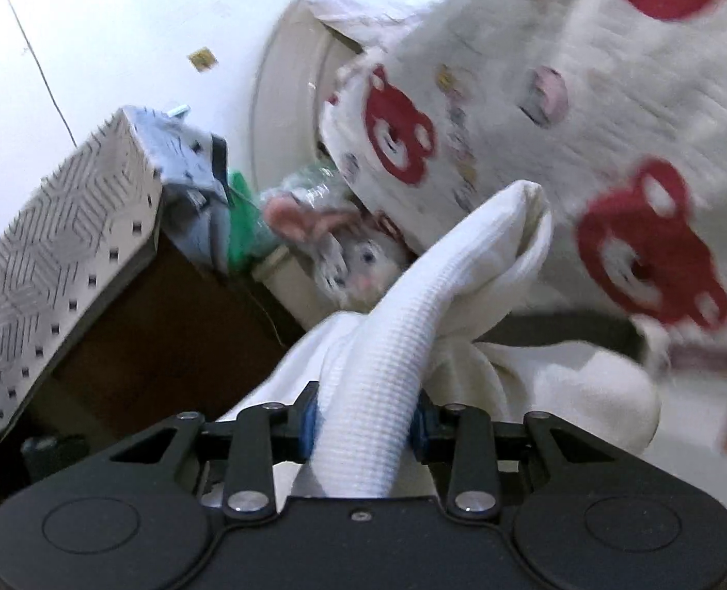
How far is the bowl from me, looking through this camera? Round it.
Bowl not visible

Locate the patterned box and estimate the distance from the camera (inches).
[54, 256], 18 inches

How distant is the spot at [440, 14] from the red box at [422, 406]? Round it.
Can't see any red box

